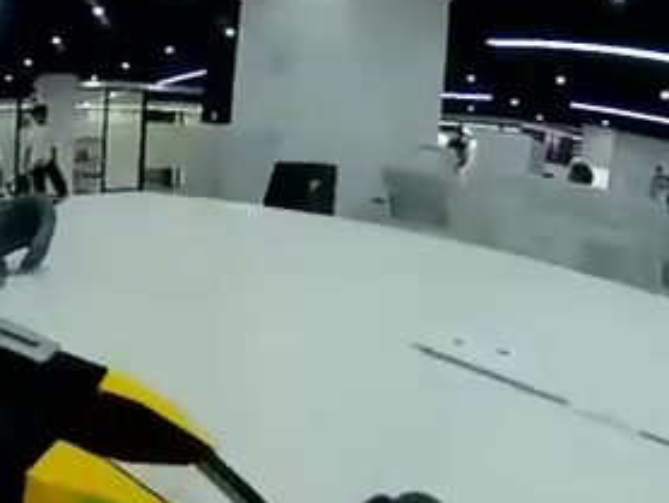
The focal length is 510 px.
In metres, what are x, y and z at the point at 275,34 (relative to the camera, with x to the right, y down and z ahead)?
(-0.361, -1.434, 3.092)

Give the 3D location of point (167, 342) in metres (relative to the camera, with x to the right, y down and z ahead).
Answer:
(-0.117, 0.062, 0.336)

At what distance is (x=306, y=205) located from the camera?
110.98 inches

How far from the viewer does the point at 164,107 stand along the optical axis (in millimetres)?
5947

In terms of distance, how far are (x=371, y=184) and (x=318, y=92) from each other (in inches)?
26.02

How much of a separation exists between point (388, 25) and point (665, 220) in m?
2.516

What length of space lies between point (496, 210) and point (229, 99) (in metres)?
2.920

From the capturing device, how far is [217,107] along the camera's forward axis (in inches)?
143.63

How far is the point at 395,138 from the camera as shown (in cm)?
323.6

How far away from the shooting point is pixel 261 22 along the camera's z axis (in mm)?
3156

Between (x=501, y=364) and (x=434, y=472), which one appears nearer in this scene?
(x=434, y=472)

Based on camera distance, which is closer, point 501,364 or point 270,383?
point 270,383

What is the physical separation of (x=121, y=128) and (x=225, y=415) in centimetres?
631.8

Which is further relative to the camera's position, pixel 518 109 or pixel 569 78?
pixel 518 109

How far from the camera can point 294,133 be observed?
3085 millimetres

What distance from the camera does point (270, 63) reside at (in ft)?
10.333

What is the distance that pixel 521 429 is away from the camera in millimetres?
255
